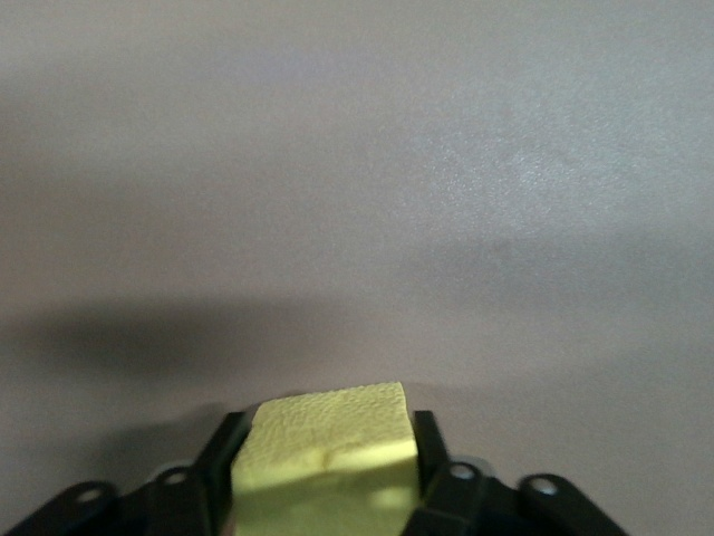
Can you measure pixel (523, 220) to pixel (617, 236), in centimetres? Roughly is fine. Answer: roughly 4 centimeters
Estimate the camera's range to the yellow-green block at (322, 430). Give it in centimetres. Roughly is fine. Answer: It's roughly 14 centimeters from the lens.
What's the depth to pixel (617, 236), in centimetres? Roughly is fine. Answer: It's roughly 18 centimeters from the lens.
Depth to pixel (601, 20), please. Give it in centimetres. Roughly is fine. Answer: Depth: 17 centimeters.
